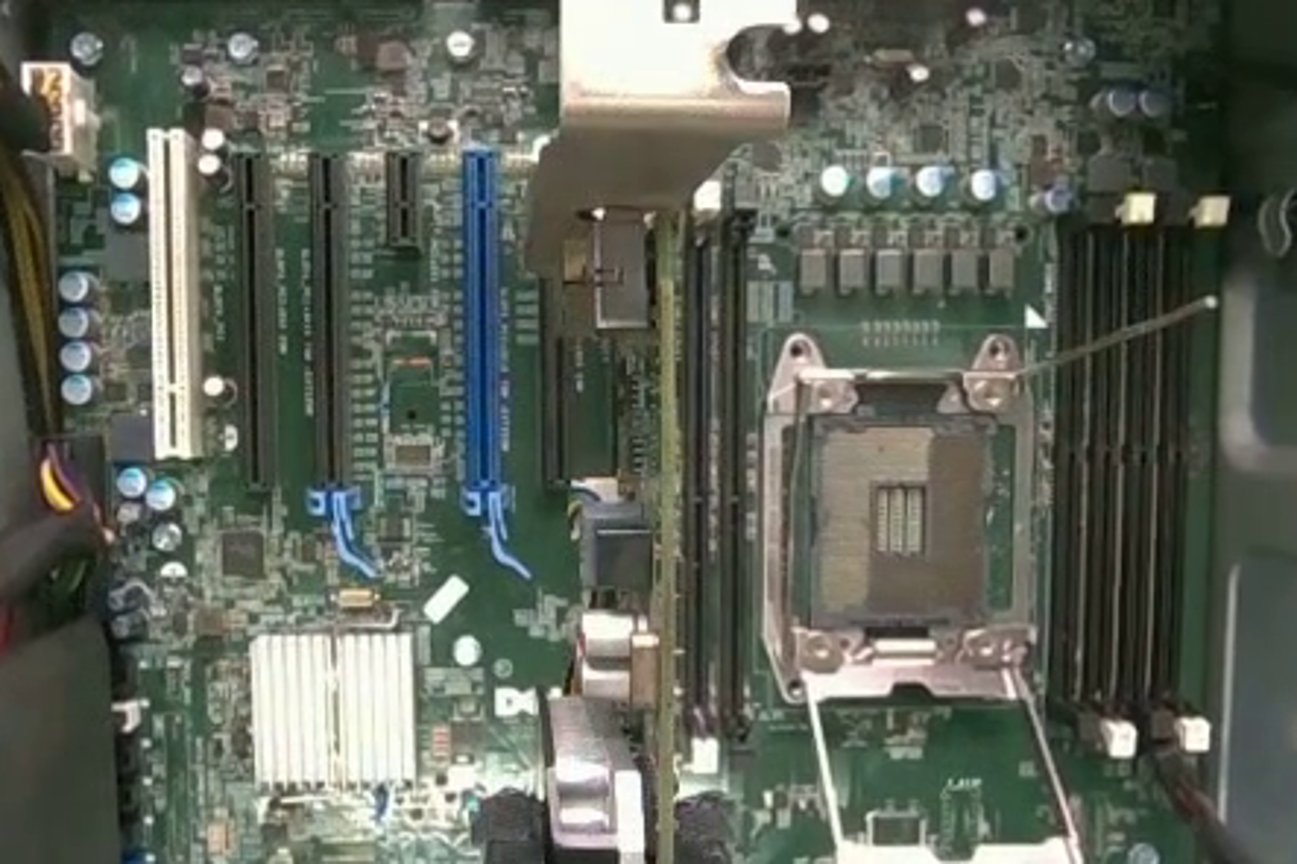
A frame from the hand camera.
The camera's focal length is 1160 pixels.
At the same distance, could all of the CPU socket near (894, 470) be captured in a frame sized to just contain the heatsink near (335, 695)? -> no
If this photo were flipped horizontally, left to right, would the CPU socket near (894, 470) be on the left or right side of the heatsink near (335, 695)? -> left
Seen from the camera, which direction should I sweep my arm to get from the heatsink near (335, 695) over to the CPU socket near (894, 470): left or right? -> right
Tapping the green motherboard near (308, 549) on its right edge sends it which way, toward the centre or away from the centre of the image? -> away from the centre
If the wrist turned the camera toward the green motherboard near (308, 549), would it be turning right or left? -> left
